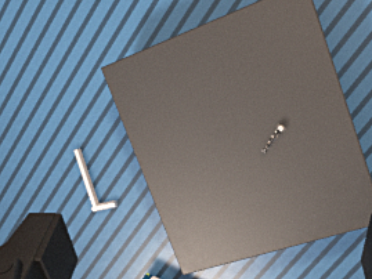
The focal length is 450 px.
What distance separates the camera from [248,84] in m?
0.24

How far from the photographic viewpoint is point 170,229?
27.2cm

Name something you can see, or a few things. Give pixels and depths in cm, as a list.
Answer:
- hex key [90, 187]: 32.5 cm
- box [223, 127]: 25.1 cm
- bolt [274, 137]: 24.0 cm

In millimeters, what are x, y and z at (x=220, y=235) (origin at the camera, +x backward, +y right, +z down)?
(-263, 21, 57)

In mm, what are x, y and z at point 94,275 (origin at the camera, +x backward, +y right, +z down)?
(-342, -67, 103)

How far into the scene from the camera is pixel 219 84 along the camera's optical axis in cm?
24.8

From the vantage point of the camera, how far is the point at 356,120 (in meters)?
0.26

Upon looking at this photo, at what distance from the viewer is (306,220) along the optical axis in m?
0.24

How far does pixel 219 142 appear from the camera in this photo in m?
0.25

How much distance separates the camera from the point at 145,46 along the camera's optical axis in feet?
0.98

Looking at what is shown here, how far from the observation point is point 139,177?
0.32m
